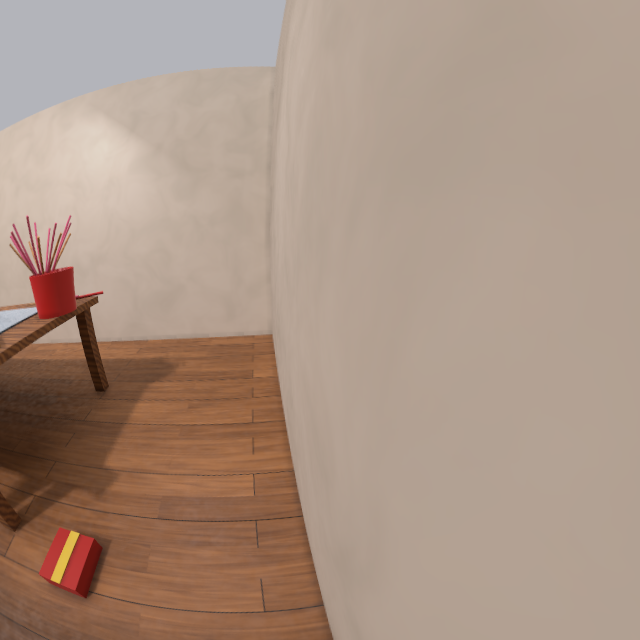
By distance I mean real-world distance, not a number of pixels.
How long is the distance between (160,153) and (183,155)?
254 mm

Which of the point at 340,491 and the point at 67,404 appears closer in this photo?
the point at 340,491

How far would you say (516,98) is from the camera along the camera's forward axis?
0.071m

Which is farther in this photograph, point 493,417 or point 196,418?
point 196,418

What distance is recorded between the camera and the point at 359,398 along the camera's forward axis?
0.290m

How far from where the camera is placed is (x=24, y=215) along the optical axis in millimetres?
1958

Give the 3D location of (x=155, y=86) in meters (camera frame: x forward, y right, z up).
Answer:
(1.949, -1.696, 2.407)

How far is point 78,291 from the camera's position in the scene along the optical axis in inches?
95.60

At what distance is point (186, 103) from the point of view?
6.917ft

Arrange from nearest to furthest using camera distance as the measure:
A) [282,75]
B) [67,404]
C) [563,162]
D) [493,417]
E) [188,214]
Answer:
1. [563,162]
2. [493,417]
3. [282,75]
4. [67,404]
5. [188,214]

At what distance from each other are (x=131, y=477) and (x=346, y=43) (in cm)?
171.4

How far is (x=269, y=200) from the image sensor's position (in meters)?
2.621

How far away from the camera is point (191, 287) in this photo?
2.723 m

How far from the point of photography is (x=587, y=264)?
61 millimetres

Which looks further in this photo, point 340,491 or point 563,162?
point 340,491

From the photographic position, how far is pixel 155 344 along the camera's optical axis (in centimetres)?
267.6

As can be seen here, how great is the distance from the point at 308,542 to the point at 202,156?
3.049 metres

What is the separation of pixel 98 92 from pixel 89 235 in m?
1.663

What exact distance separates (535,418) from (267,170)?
2916 millimetres

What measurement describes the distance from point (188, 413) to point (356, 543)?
5.437ft

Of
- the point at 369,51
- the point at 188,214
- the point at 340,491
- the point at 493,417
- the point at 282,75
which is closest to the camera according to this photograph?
the point at 493,417

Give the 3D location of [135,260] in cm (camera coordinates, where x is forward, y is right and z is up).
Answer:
(250.4, -188.5, 60.8)

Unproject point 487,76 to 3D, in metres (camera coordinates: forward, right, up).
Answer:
(0.080, 0.074, 0.107)
